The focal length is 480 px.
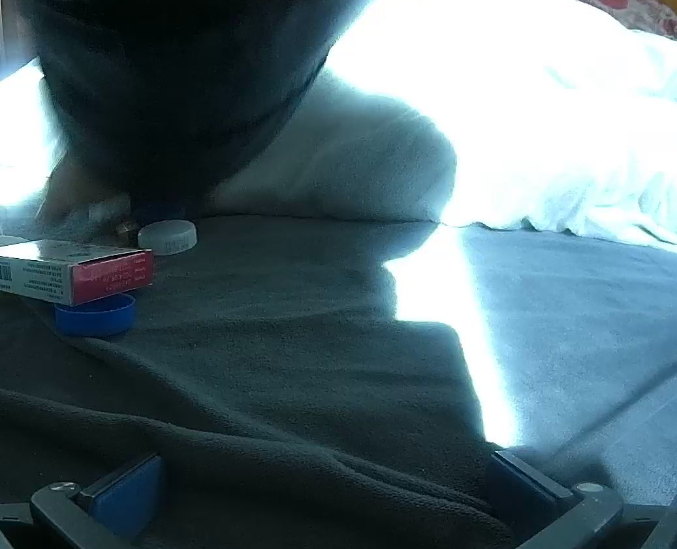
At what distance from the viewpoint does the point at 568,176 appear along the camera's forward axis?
1.147 ft

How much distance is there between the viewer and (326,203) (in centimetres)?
35.2

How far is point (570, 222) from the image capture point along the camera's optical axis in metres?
0.359

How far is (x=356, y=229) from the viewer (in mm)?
348

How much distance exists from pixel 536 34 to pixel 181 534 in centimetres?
46.6

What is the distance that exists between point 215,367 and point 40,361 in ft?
0.313

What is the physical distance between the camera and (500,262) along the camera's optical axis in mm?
306

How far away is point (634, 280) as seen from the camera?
0.297 meters

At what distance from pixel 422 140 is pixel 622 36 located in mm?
304

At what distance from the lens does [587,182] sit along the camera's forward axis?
0.352 metres

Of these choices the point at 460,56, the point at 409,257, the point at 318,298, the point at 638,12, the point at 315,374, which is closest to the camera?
the point at 315,374

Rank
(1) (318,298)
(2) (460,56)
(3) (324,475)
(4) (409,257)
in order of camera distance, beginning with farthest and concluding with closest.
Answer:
(2) (460,56), (4) (409,257), (1) (318,298), (3) (324,475)

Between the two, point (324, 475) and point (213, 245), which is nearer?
point (324, 475)

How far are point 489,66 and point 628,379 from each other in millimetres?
276

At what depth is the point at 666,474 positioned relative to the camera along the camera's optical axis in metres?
0.146

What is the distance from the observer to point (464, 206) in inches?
13.77

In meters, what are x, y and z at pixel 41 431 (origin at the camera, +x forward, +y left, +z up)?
(0.133, 0.099, -0.049)

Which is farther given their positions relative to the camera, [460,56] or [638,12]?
[638,12]

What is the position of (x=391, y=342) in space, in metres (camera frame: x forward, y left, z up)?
(0.224, -0.025, -0.032)

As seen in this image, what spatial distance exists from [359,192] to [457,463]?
22.5cm

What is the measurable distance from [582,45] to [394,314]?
14.06 inches

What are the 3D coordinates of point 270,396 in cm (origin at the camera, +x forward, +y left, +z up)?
(18.9, 2.7, -4.9)

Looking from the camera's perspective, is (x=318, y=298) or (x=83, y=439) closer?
(x=83, y=439)
